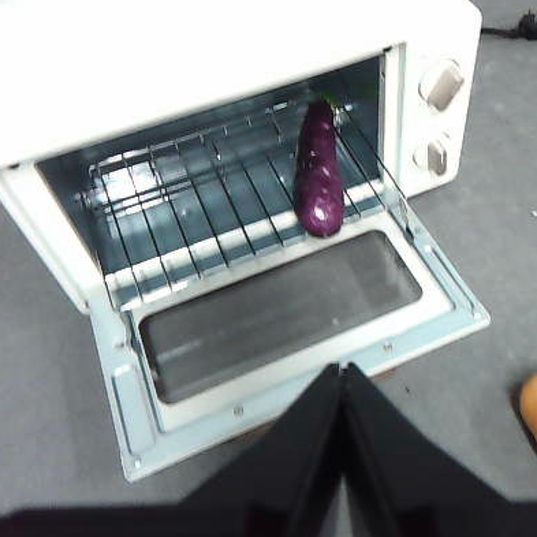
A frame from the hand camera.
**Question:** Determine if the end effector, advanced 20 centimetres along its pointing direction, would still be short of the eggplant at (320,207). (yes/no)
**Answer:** Yes.

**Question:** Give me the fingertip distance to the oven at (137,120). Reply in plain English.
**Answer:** Something like 33.5 centimetres.

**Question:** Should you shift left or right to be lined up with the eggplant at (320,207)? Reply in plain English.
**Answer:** Pretty sure it's left.

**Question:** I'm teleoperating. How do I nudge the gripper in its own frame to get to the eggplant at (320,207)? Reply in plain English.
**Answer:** Move the gripper 1.8 centimetres left, 6.1 centimetres down and 36.4 centimetres forward.

